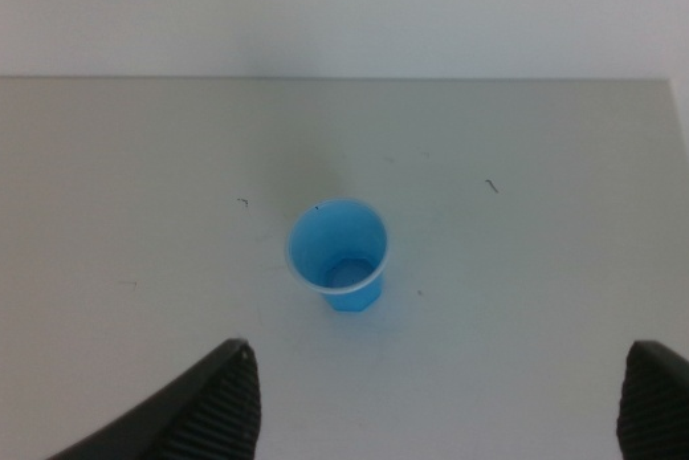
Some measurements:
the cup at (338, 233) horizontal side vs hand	Left.
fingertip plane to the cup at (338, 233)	31 cm.
